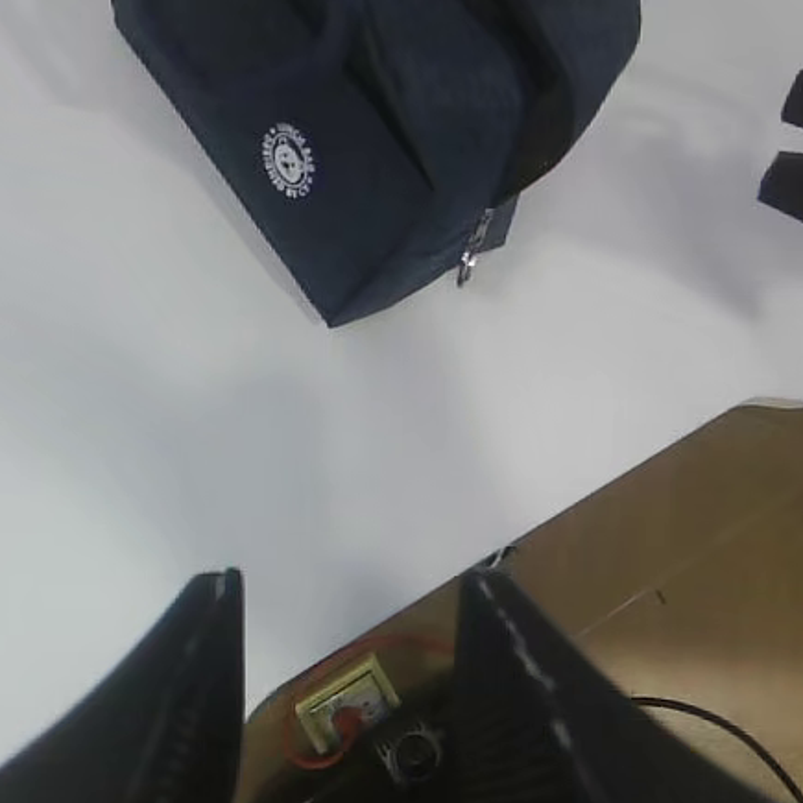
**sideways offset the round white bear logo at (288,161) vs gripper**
2.7 centimetres left

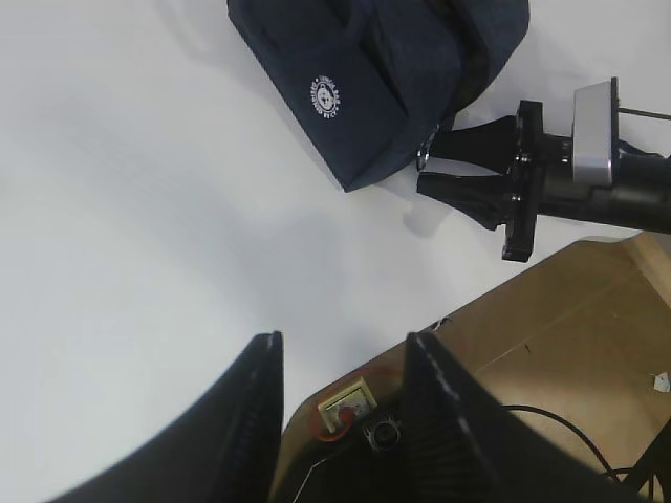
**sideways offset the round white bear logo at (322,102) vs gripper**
1.6 centimetres left

